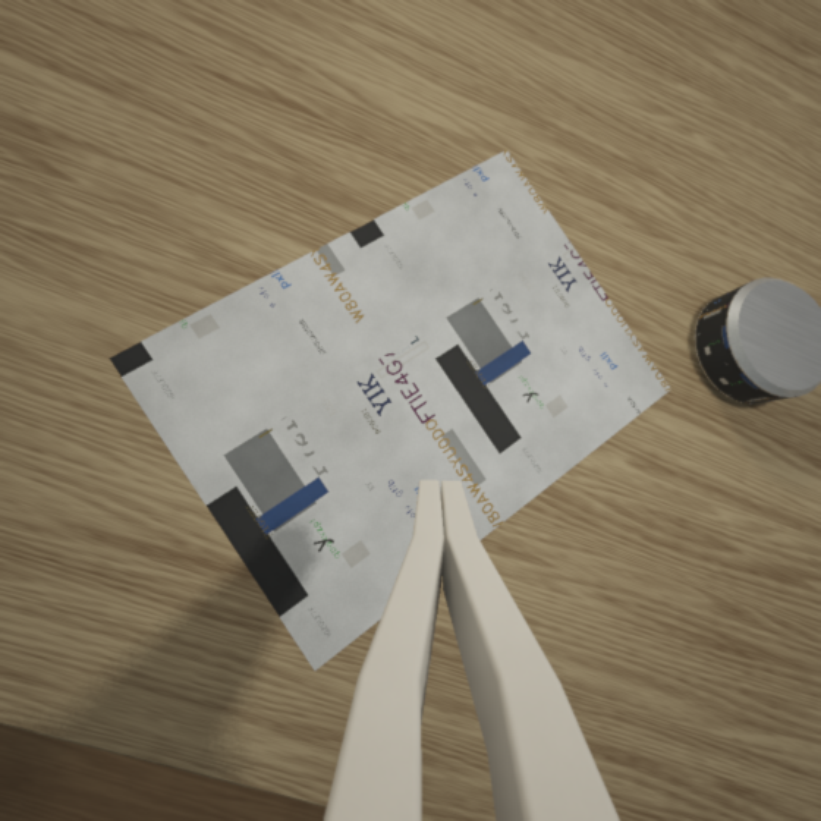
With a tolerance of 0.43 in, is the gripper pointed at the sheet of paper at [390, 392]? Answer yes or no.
No
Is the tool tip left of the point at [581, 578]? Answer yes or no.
Yes
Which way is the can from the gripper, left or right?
Right
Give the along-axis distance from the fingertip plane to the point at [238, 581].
2.2 in
